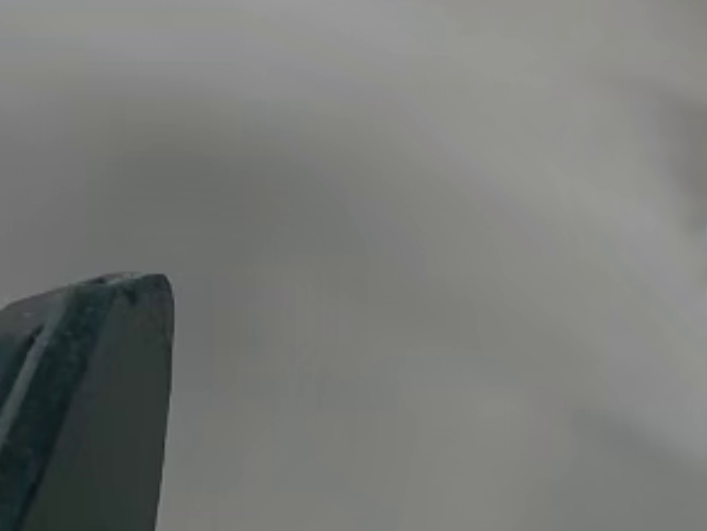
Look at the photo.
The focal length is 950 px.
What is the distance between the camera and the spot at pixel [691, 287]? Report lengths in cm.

19.0 cm

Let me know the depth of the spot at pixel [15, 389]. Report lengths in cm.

6.9 cm

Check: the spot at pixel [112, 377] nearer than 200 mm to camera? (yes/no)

yes

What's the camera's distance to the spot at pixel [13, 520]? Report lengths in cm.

6.1 cm

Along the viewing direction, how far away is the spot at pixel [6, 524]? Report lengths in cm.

6.1 cm

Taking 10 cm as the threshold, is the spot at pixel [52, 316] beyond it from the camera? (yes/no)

no

